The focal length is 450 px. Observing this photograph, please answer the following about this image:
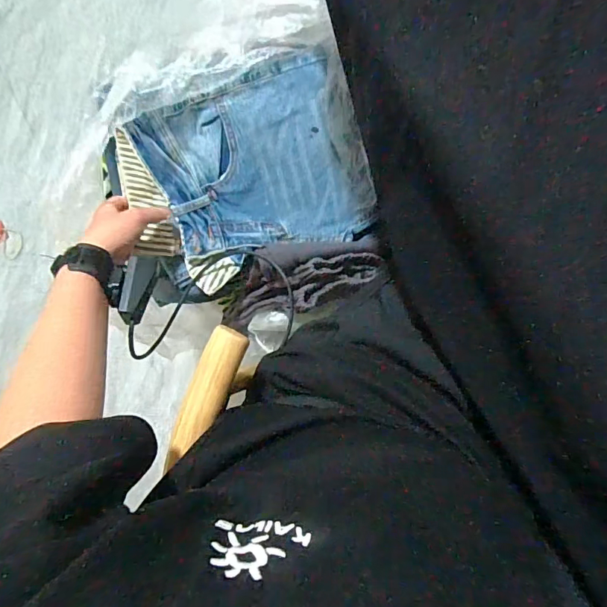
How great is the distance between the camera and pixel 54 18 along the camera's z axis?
1.272 m

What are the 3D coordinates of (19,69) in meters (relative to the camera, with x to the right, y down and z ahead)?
(-0.816, -0.672, 1.294)

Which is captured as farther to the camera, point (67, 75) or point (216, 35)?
point (67, 75)

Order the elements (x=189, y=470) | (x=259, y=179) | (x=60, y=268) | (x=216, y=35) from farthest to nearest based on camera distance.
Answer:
(x=259, y=179) → (x=216, y=35) → (x=60, y=268) → (x=189, y=470)

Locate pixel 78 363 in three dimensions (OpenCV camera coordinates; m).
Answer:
(-0.204, 0.055, 0.409)

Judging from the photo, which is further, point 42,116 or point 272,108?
point 42,116

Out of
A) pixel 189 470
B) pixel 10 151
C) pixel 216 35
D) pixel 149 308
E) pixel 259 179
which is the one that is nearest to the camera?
pixel 189 470

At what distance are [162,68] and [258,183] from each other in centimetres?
17.7

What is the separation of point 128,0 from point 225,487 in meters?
1.342

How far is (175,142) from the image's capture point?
59.1 centimetres

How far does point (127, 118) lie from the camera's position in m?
0.559

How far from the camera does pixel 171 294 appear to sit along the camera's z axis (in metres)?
0.656

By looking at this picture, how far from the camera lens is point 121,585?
24.8 cm

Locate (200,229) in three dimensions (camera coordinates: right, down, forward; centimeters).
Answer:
(-13.9, -10.0, 60.9)

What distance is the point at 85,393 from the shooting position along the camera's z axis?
41.2 cm

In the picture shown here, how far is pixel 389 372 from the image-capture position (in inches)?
17.18

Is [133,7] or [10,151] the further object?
[10,151]

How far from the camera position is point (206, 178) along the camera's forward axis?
1.972ft

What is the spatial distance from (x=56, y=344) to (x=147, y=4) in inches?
45.24

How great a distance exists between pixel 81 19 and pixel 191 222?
3.381 ft

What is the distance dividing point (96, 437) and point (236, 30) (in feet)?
1.538

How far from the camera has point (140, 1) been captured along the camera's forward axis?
1.188 m

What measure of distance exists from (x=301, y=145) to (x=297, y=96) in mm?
58
